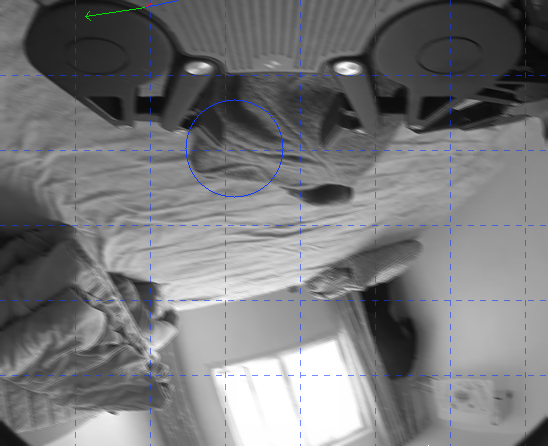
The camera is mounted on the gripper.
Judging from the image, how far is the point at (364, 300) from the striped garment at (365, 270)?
1.28 metres

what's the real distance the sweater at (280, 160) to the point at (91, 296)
0.46 metres

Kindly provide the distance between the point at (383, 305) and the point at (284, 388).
1.29 metres

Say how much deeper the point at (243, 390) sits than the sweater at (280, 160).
1.77 metres

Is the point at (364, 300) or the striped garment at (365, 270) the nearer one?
the striped garment at (365, 270)

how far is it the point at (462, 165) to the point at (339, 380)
2.49 metres

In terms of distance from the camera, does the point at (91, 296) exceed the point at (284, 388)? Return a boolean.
false

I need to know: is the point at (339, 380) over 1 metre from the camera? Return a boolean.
true

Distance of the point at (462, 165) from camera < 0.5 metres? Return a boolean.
false

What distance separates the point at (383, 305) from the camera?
2.15 metres

